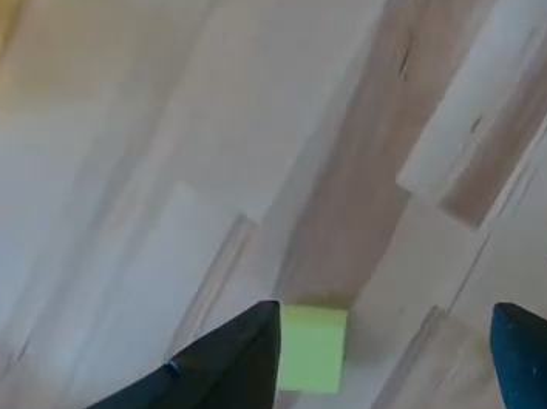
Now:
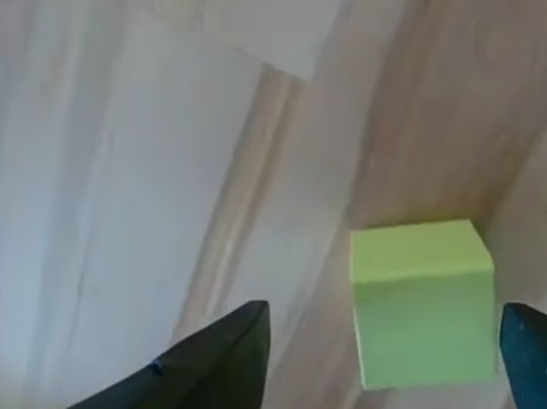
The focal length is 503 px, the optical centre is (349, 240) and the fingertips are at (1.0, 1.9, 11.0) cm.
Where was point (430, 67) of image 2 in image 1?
[321, 224]
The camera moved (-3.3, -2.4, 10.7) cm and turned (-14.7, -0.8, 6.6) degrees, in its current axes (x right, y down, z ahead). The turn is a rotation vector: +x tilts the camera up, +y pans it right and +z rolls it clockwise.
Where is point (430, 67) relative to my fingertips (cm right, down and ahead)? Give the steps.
In image 1: (321, 224)
Lens distortion: small
With the camera's turn undone = (321, 224) rotated by (14.7, 0.8, -6.6) degrees = (318, 94)
Disparity in x = 318 - 430 = -112 px
Pixels from centre = 318 - 349 = -31 px
Depth = (focal length * move right - pixels from centre * move ahead) / disparity = (503 * (-3.3) - (-31) * 10.7) / (-112) = (-1659.9 - (-331.7)) / (-112) = -1328.2 / (-112) = 11.9 cm
Right of the camera = (x - centre x) * depth / focal length = (430 - 349) * 11.9 / 503 = 1.9 cm
Down from the camera = (y - centre y) * depth / focal length = (67 - 240) * 11.9 / 503 = -4.1 cm
From the fingertips = (right, down, depth) - fingertips = (1.9, -4.1, 11.9) - (1.0, 1.9, 11.0) = (0.9, -6.0, 0.9) cm
Would the fingertips close on that exact spot? no
